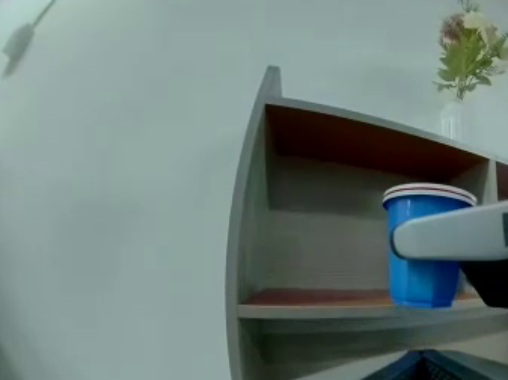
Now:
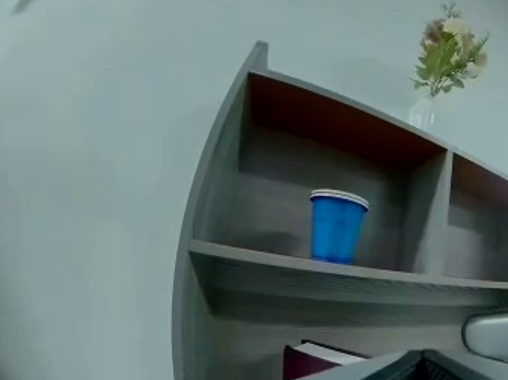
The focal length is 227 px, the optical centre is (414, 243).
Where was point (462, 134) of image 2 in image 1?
[493, 136]
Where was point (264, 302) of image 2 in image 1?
[315, 340]
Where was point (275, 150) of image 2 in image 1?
[303, 180]
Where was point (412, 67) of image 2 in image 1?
[434, 69]
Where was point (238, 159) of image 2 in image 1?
[268, 196]
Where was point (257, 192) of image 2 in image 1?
[291, 228]
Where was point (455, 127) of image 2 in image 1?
[486, 128]
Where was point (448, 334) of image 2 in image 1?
[498, 343]
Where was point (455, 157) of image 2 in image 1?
[499, 166]
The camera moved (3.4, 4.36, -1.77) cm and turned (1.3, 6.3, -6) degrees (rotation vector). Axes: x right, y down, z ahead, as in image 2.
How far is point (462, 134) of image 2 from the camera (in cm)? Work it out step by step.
Match in image 1: (493, 136)
Lens distortion: too large to triangulate
Estimated depth ≈ 55.6 cm
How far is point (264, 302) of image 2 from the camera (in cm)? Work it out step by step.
Match in image 1: (315, 340)
Lens distortion: too large to triangulate
Estimated depth ≈ 30.6 cm
